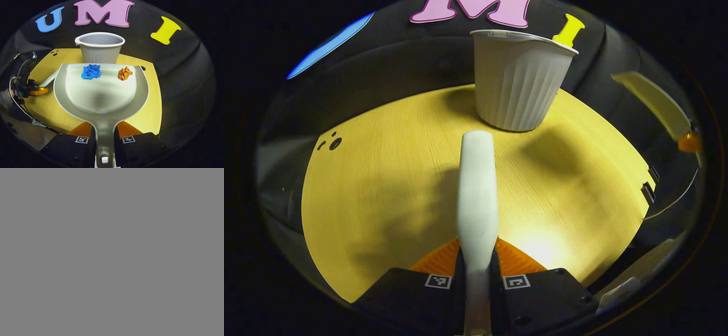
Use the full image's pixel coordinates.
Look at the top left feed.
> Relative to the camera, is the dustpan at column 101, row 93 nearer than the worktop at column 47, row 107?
Yep.
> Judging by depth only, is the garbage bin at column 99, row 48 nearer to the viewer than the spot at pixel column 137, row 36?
Yep.
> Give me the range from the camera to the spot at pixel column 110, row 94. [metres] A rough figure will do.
0.18 metres.
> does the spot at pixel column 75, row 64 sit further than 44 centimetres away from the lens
Nope.
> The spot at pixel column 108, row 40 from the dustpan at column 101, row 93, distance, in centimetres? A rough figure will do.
37 centimetres.
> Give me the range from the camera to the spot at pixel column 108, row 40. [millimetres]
367 millimetres.
